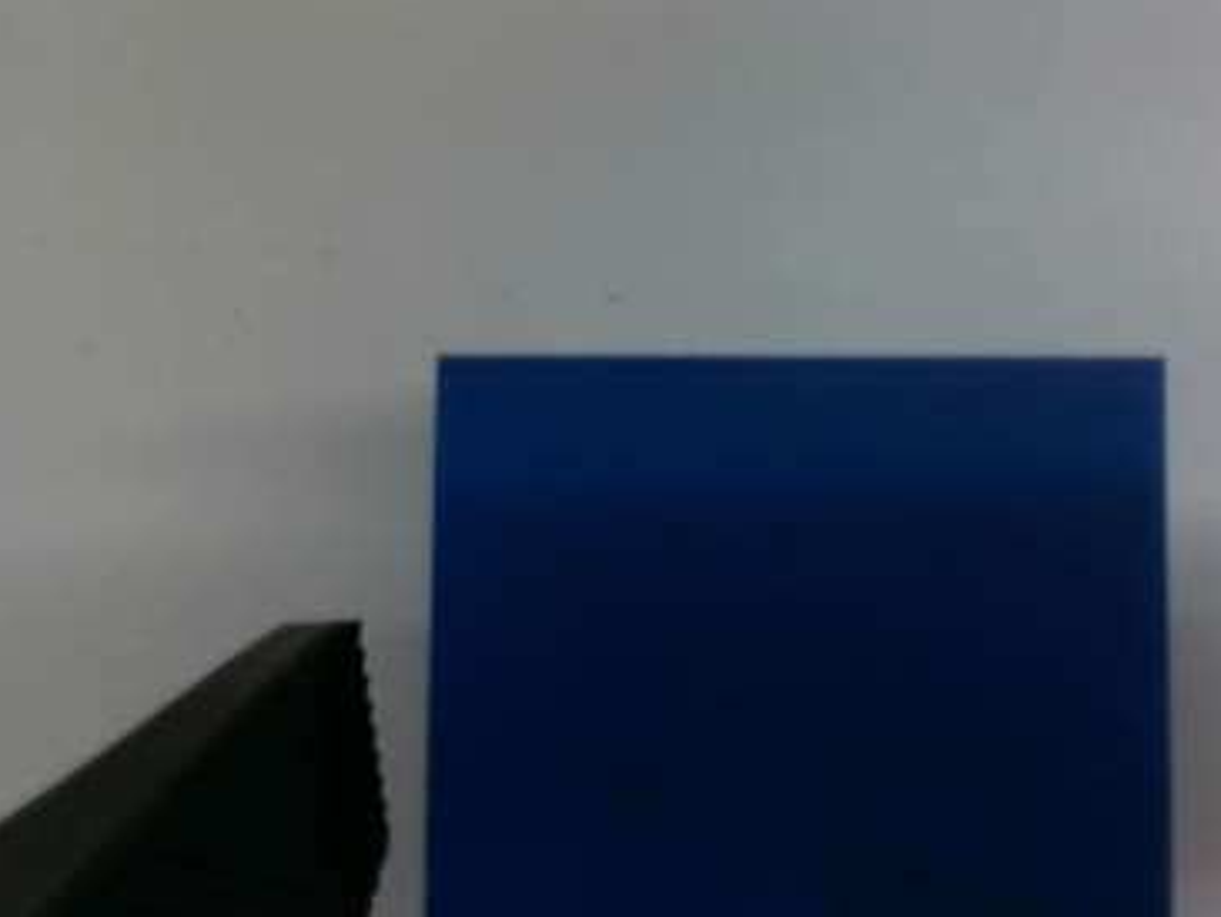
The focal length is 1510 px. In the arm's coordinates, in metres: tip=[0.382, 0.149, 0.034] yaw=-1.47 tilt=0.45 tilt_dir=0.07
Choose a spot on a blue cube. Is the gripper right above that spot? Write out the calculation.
Blue cube: at (797, 624)
Spot straight below the gripper: (892, 736)
Offset right in the image ≈ -0.008 m
Offset up in the image ≈ 0.011 m
Image right, in the arm's axes = (cos(yaw), sin(yaw)) = (cos(-1.47), sin(-1.47)) = (0.101, -0.995)
Image up, in the arm's axes = (-sin(yaw), cos(yaw)) = (0.995, 0.101)
Move = offset right · image right + offset up · image up = -0.008 · (0.101, -0.995) + 0.011 · (0.995, 0.101) = (0.010, 0.009) m
Target = tip + move = (0.382, 0.149) + (0.010, 0.009) = (0.392, 0.158) m
Length of the move = √(0.010² + 0.009²) = 0.013 m
Lined up (within 0.02 m)? 0.013 < 0.02, so yes
